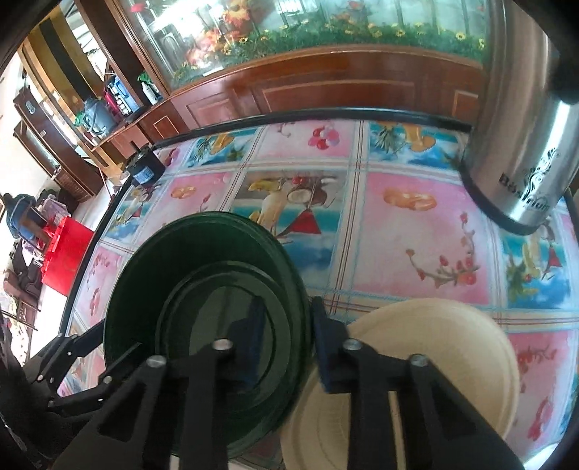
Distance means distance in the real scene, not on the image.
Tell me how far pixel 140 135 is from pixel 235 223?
1.356 meters

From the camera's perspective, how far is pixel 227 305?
0.575ft

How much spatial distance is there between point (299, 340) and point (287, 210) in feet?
0.474

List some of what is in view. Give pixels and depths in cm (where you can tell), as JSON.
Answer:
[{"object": "cream plate", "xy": [452, 347], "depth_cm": 9.1}, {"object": "steel flask", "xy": [525, 152]}, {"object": "green bowl", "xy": [203, 304], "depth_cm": 18.3}]

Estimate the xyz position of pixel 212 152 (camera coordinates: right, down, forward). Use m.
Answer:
(-0.120, -0.147, 0.319)

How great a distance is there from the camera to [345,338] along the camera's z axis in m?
0.083

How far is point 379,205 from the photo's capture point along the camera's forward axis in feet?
0.629

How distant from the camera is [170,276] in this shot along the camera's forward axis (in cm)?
18.5

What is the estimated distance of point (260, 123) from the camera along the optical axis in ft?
1.036

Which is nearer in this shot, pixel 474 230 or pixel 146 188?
pixel 474 230

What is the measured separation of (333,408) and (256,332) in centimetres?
7.0

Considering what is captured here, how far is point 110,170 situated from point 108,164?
0.341ft

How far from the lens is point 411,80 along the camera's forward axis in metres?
0.595

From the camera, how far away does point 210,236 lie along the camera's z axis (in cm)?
16.7

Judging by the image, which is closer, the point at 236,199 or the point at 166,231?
the point at 166,231

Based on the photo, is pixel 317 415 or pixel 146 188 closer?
pixel 317 415

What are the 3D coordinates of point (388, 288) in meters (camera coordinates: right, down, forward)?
(0.077, 0.033, 0.155)

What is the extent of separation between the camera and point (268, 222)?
217 millimetres
